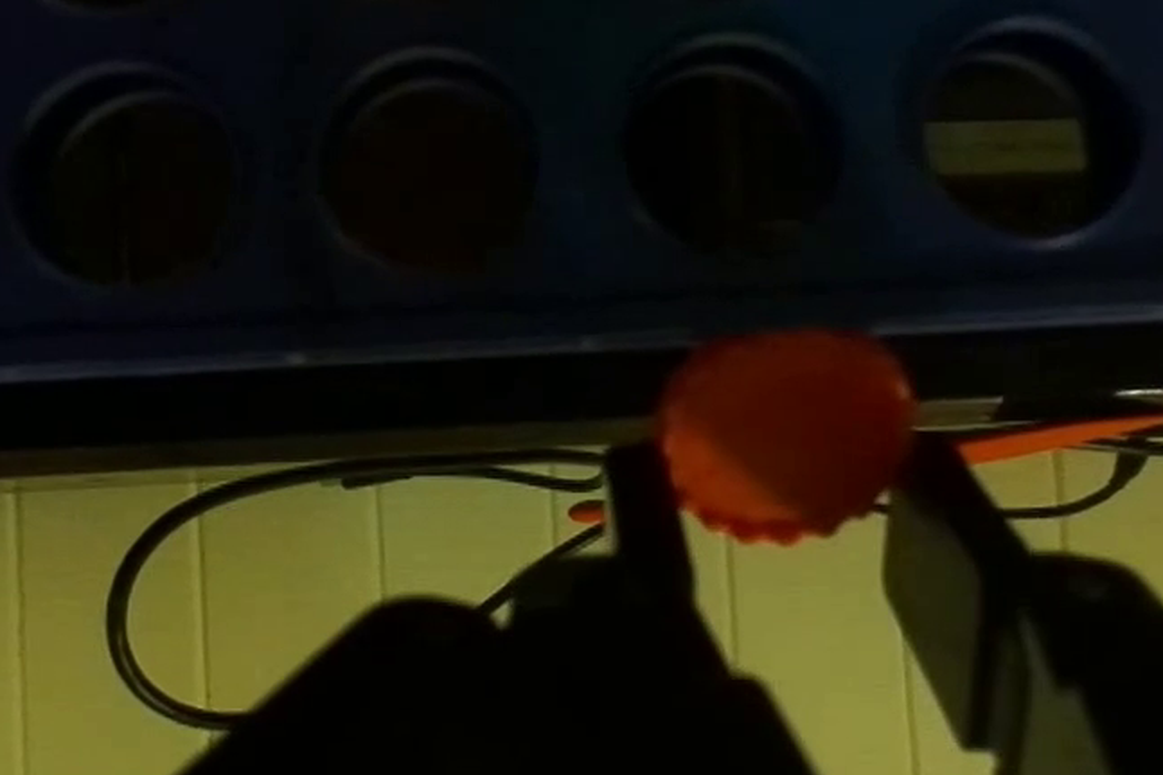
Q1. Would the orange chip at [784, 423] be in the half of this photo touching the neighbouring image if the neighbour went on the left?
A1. no

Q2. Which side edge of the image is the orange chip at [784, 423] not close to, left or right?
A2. left

